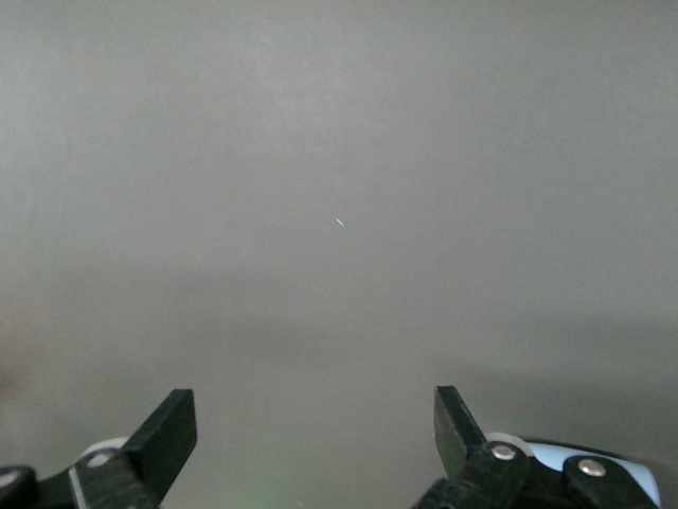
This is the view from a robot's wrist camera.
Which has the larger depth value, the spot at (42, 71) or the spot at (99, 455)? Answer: The spot at (42, 71) lies farther out.
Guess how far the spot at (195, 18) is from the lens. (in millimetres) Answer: Around 444mm.
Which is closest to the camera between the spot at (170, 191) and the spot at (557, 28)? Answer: the spot at (557, 28)
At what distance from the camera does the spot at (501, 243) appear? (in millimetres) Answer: Estimated at 384mm.
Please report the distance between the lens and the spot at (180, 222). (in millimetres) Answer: Approximately 489mm.
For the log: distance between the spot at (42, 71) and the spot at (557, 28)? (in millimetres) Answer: Somewhere around 592mm.
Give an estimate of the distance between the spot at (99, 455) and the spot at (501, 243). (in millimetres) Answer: ~354mm
